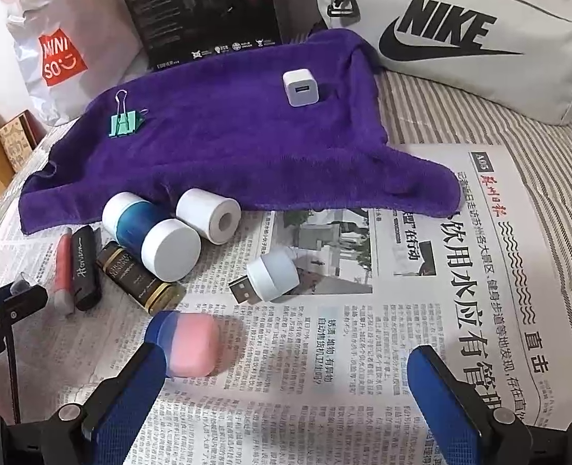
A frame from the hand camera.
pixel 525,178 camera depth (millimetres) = 193
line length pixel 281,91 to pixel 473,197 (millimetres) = 212
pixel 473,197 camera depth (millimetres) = 184
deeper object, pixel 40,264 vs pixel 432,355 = pixel 40,264
